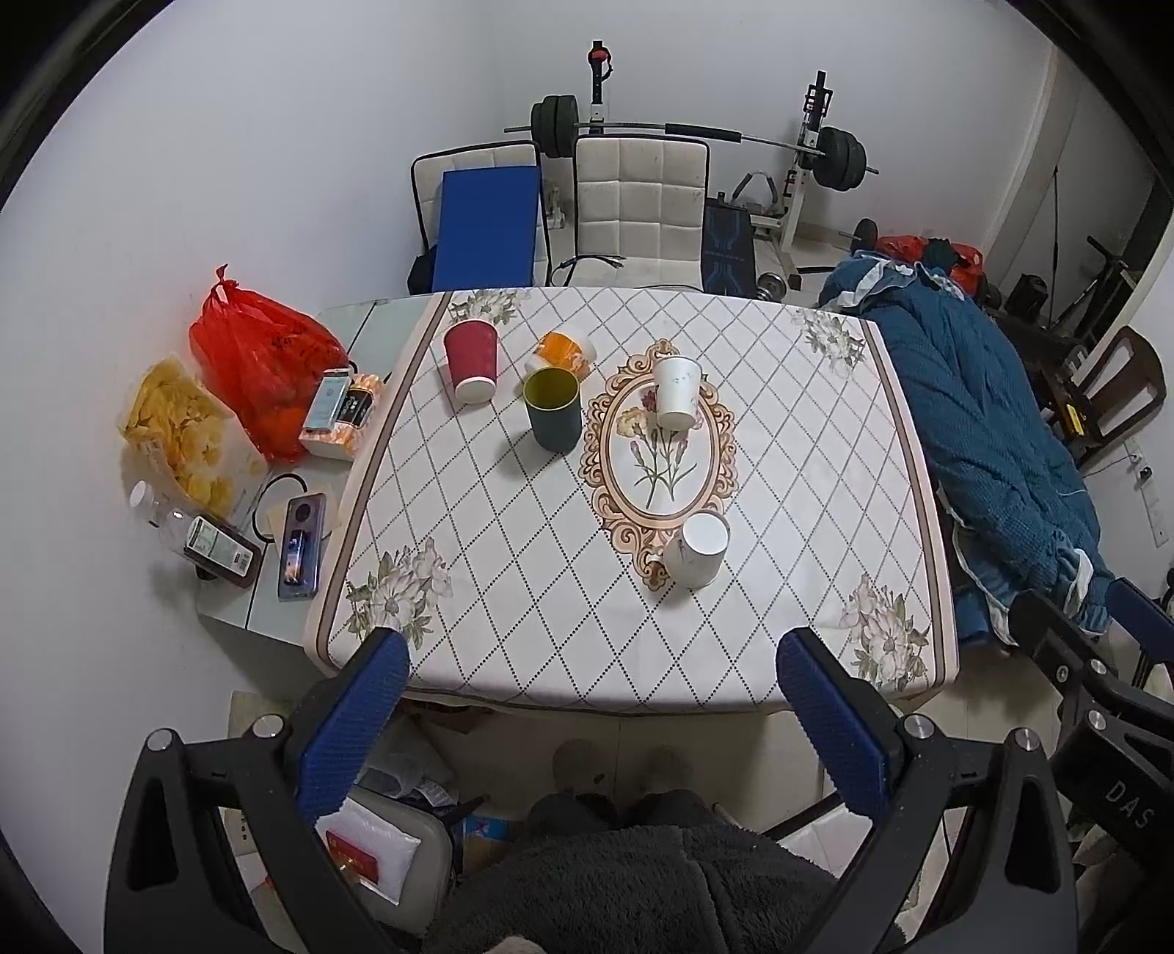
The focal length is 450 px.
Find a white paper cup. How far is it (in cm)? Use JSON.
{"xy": [677, 391], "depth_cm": 57.8}
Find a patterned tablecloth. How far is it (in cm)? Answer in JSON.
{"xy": [514, 572], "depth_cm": 53.1}
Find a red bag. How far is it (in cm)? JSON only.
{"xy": [253, 359], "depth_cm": 52.0}
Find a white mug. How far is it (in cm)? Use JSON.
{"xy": [696, 550], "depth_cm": 44.6}
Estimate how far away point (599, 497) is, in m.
0.574
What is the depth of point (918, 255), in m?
1.643
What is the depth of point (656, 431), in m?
0.617
